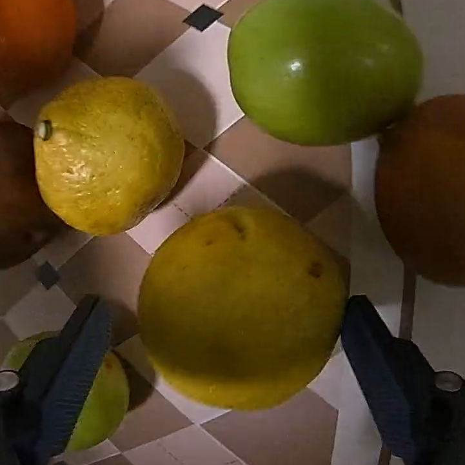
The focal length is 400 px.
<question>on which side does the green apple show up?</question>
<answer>right</answer>
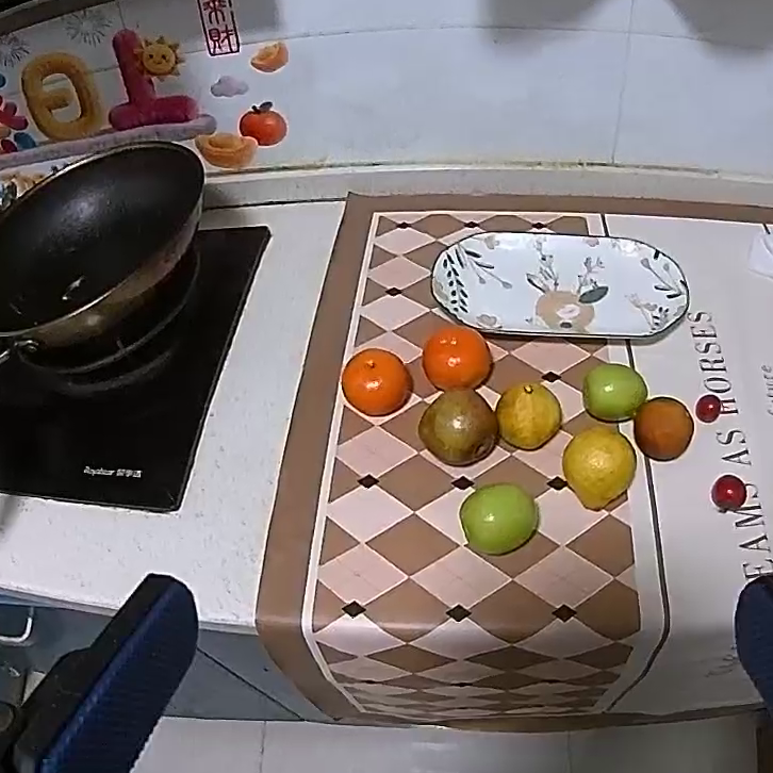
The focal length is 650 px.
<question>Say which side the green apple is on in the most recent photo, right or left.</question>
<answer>right</answer>
